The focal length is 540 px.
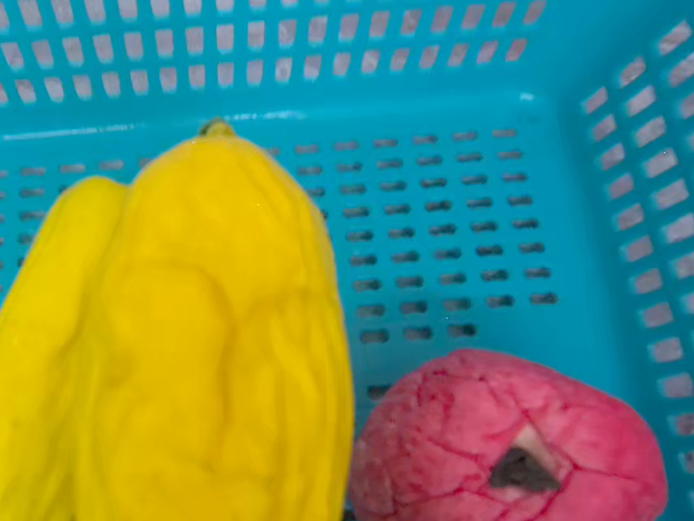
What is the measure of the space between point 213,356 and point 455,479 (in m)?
0.088

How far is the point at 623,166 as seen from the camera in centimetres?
22.1

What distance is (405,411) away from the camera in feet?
0.474

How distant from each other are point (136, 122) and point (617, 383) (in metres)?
0.194

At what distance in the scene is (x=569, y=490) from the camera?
131 mm

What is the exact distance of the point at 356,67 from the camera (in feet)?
0.708

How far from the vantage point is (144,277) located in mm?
68

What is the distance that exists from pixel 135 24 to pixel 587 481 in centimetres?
17.7

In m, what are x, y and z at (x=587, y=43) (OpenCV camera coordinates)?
(0.077, -0.068, 0.224)

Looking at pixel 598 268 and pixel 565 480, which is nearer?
pixel 565 480

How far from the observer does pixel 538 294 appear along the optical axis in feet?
0.719

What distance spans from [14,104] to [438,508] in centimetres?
19.2

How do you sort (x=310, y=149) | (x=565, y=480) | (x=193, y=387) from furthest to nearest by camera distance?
(x=310, y=149)
(x=565, y=480)
(x=193, y=387)

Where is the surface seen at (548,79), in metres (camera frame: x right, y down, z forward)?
(0.070, -0.061, 0.239)

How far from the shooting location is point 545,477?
132 millimetres

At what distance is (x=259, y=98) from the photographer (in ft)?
0.706

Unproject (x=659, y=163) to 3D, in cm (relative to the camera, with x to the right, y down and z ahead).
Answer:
(9.4, -2.7, 21.0)

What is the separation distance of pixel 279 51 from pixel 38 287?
12.1cm

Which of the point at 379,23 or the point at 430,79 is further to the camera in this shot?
the point at 430,79

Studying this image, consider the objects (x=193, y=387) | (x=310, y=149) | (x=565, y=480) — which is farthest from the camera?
(x=310, y=149)

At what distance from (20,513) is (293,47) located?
0.548ft

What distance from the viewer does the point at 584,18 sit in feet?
0.715

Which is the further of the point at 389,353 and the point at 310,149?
the point at 310,149
